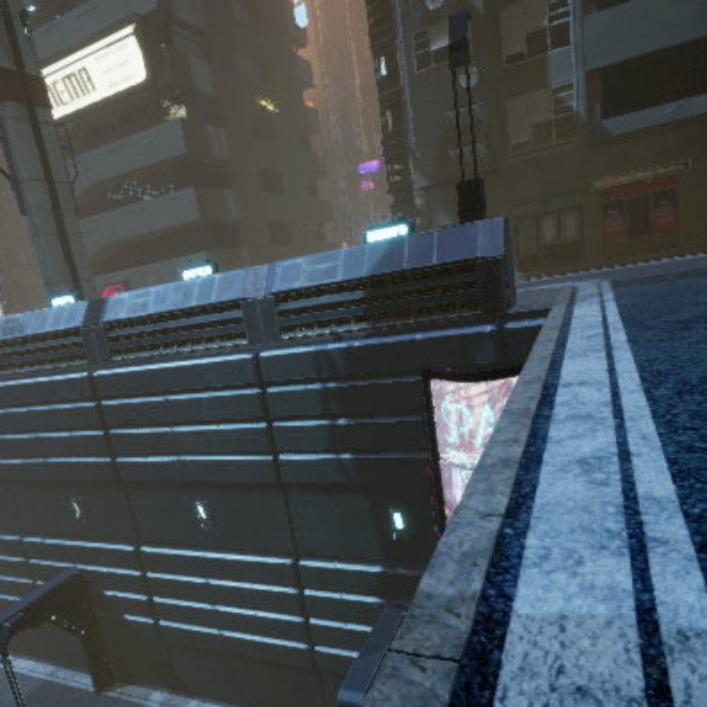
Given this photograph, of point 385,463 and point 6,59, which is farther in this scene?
point 6,59

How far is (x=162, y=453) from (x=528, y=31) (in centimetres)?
1978

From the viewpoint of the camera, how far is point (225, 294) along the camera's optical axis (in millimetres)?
15381

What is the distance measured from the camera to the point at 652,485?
3.39 metres

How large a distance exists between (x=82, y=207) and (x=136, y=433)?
2047cm

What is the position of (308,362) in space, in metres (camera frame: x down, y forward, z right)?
(0.29, 14.17, -1.17)

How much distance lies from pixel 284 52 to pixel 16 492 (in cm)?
3122

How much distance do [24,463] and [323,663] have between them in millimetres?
12468

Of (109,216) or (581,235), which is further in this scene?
(109,216)

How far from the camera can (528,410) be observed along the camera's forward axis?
17.0 ft

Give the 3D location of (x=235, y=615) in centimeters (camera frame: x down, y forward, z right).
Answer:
(822, 1664, -370)

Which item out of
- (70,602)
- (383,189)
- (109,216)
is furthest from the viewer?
(383,189)

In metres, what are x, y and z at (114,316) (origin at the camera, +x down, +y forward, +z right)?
(-1.09, 16.82, -7.29)

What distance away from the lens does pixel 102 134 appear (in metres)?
30.5

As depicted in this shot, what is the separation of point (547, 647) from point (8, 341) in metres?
20.9

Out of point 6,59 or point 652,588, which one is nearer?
point 652,588

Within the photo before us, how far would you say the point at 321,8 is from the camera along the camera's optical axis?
54.3 metres

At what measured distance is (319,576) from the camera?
15.3 metres

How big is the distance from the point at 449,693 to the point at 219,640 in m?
17.9

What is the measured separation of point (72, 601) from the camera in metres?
18.2

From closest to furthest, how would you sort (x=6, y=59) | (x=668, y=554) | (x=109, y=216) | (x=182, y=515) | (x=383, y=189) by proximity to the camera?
(x=668, y=554)
(x=182, y=515)
(x=6, y=59)
(x=109, y=216)
(x=383, y=189)

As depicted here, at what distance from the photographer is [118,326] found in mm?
16727

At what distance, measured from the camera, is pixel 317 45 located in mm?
52446
